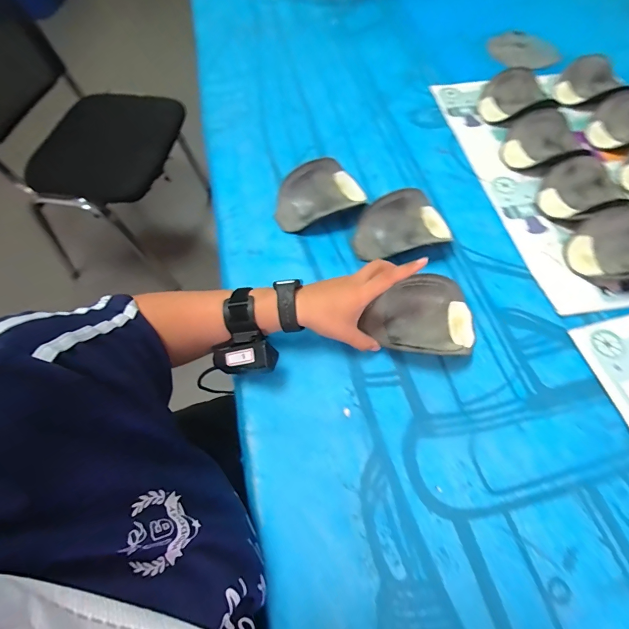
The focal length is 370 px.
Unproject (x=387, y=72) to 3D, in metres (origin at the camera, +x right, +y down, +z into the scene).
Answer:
(0.159, -0.531, 0.810)

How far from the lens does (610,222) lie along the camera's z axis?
1.733 feet

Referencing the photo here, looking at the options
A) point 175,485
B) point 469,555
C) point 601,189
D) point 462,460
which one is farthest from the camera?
point 601,189

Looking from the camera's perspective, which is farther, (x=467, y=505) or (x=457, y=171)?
(x=457, y=171)

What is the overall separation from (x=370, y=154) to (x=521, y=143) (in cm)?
26.8

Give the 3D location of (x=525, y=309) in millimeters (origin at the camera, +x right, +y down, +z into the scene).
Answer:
(287, -7, 503)

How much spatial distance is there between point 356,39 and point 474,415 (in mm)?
915

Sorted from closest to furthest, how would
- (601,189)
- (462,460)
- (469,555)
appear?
(469,555), (462,460), (601,189)

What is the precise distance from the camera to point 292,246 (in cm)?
55.8

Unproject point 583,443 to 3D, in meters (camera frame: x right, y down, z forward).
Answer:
(0.305, 0.146, 0.419)

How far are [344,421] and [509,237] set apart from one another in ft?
1.27

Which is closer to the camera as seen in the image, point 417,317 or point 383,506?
point 383,506

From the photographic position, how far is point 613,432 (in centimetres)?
42.4

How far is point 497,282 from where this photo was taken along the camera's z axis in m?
0.53

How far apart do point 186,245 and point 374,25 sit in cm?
103.2

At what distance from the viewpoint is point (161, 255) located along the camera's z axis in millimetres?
1506

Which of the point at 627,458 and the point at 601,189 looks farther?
the point at 601,189

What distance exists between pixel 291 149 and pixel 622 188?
0.57 metres

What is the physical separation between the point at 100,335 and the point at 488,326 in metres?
0.45

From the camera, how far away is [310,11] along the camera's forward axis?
96.0 cm

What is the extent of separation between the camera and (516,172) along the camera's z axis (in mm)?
634

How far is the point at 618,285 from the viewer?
1.691 feet

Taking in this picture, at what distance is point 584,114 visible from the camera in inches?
27.13
